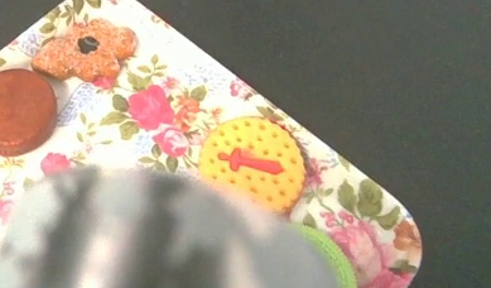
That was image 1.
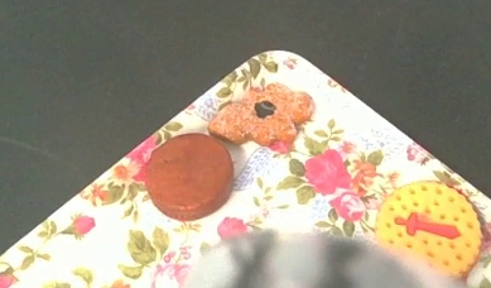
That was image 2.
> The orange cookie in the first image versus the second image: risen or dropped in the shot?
risen
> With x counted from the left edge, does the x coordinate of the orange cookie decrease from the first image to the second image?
no
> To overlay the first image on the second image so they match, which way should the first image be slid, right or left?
right
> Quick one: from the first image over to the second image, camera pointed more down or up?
up
